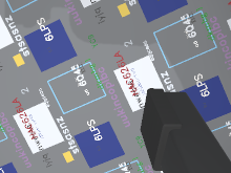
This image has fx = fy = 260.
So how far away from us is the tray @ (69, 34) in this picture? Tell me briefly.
The tray @ (69, 34) has a depth from the camera of 17.9cm.
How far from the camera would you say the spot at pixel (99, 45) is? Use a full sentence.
The camera's distance to the spot at pixel (99, 45) comes out to 18.2cm.
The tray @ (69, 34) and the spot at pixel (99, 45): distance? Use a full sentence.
The 3D distance between the tray @ (69, 34) and the spot at pixel (99, 45) comes to 2.2cm.
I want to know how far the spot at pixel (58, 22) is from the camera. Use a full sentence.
Looking through the camera, the spot at pixel (58, 22) is about 17.5cm away.
